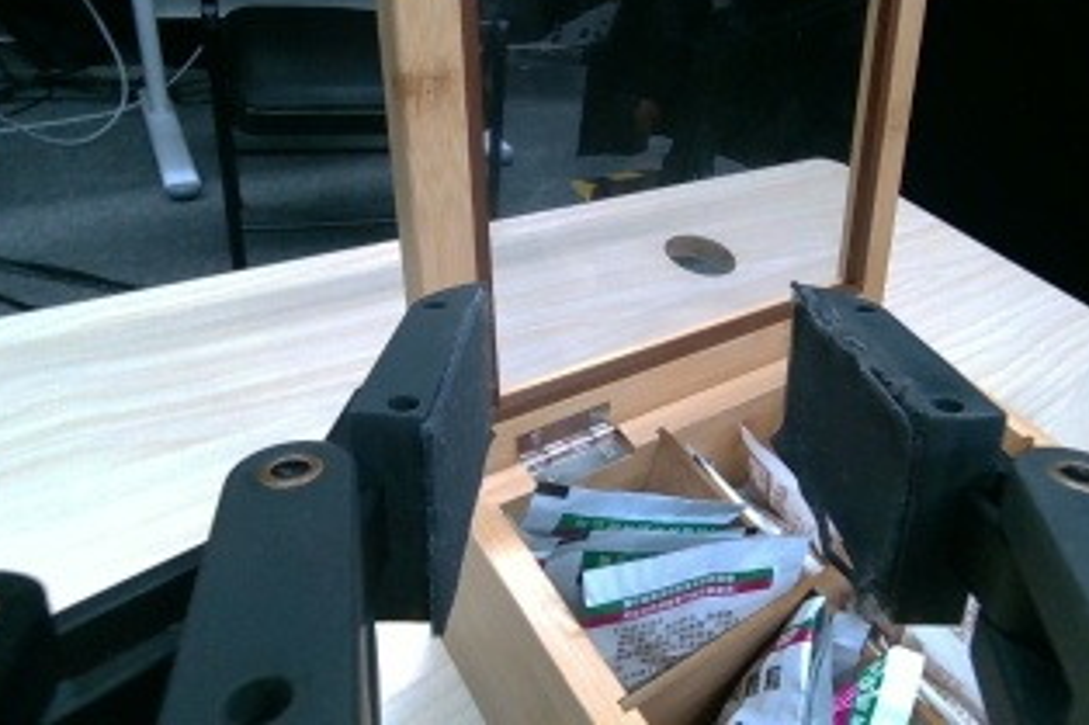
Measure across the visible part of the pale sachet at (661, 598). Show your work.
Physical size ~ 5.4 cm
Edges: (595, 640), (757, 538)
Size in the image = sqrt((757 - 595)**2 + (640 - 538)**2) = 191 px
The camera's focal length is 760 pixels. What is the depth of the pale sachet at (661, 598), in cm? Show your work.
Depth = focal length * physical size / size in the image = 760 * 5.4 / 191 = 21.5 cm
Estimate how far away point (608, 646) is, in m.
0.21
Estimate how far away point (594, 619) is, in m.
0.20
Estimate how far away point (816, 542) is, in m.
0.28
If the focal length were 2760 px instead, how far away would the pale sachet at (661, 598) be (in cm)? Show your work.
Depth = focal length * physical size / size in the image = 2760 * 5.4 / 191 = 78.0 cm
